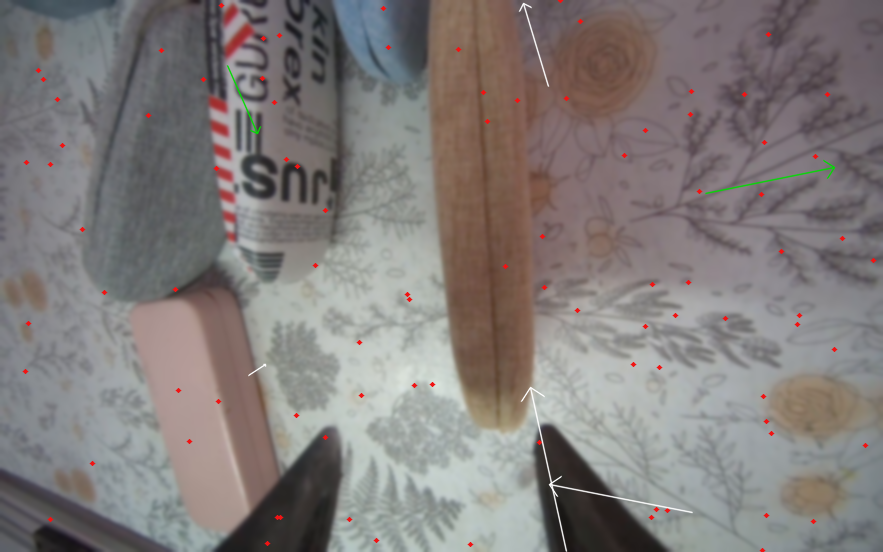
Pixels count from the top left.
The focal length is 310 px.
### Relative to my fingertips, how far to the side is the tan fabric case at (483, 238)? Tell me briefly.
Roughly 1.3 cm right.

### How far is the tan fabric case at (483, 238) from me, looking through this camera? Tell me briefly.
Somewhere near 9.5 cm.

